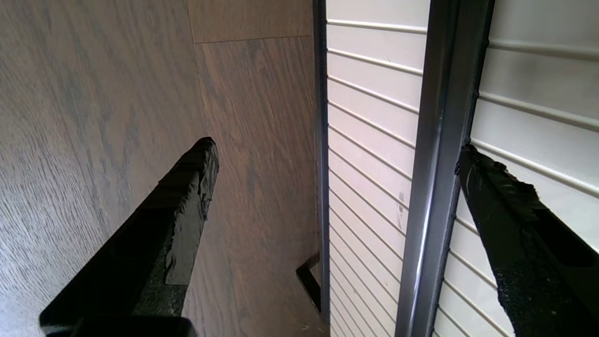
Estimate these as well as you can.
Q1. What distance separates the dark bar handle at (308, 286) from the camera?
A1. about 0.490 m

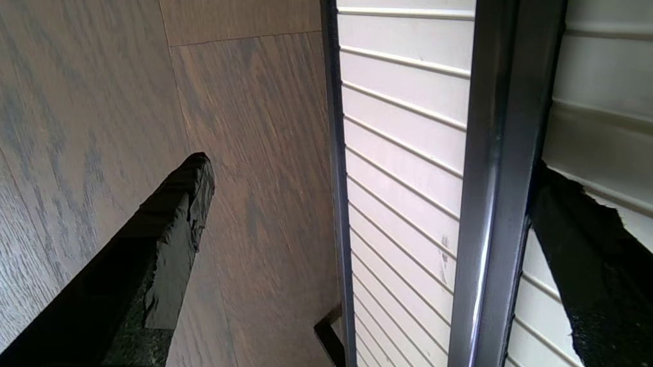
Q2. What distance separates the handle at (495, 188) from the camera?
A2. about 0.129 m

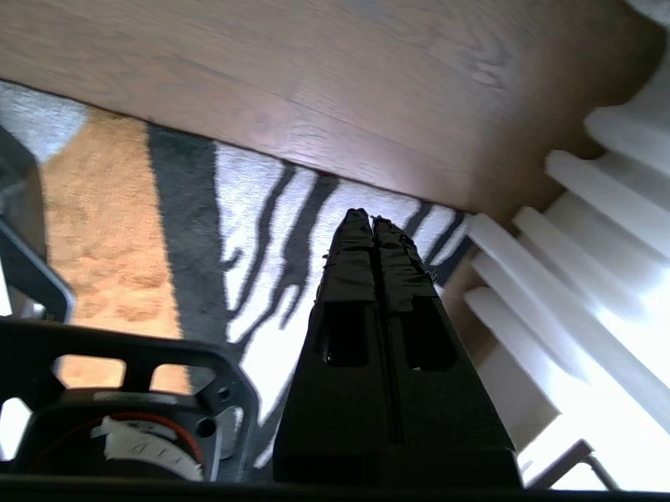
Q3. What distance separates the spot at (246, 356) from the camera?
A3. about 0.758 m

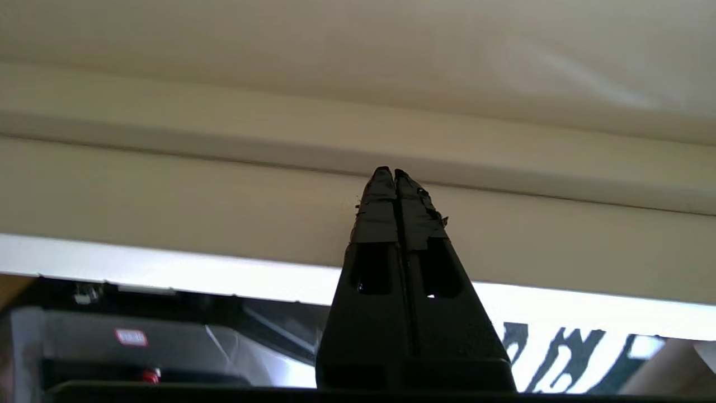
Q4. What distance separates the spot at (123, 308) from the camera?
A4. about 0.422 m

